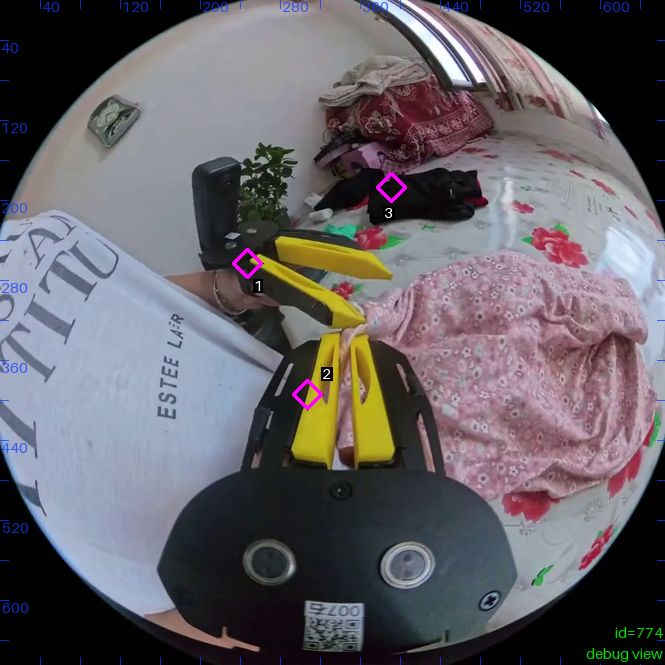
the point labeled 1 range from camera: 0.130 m
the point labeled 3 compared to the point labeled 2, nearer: The point labeled 2
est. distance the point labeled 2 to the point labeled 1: 0.107 m
